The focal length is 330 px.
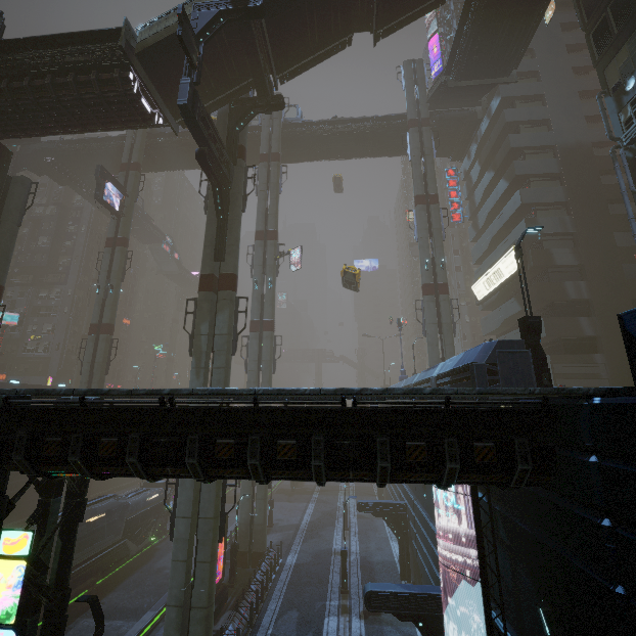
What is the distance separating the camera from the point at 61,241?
56939 mm

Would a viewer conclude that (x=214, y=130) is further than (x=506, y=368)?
Yes

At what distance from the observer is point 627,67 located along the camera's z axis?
1756 centimetres

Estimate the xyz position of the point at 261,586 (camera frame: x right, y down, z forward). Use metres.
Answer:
(-3.54, 16.78, 20.58)

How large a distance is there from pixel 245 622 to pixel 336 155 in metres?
42.9

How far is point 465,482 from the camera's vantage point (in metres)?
7.05

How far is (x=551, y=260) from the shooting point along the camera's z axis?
2751 cm

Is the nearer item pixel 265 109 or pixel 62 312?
pixel 265 109

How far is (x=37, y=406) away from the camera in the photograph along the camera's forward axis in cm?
754

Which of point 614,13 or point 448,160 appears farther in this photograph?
point 448,160

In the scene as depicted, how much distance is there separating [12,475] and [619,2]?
6138cm

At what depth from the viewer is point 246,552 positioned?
81.2 ft

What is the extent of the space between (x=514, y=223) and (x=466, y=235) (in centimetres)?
2882

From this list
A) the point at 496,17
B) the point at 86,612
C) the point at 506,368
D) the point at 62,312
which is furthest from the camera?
the point at 62,312

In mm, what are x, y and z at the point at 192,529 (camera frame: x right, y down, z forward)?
(-6090, 10264, 15976)

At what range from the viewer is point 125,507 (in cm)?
2904

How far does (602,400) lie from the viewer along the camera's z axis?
5315mm

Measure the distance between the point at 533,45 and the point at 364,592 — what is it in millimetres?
48228

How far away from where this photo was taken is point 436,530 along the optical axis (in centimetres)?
1614

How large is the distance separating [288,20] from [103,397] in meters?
22.0

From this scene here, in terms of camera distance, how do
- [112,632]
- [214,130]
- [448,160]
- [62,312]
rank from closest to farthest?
[214,130]
[112,632]
[62,312]
[448,160]

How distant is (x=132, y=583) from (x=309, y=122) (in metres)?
45.0

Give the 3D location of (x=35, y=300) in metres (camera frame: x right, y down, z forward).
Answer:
(-47.13, -3.02, 54.41)
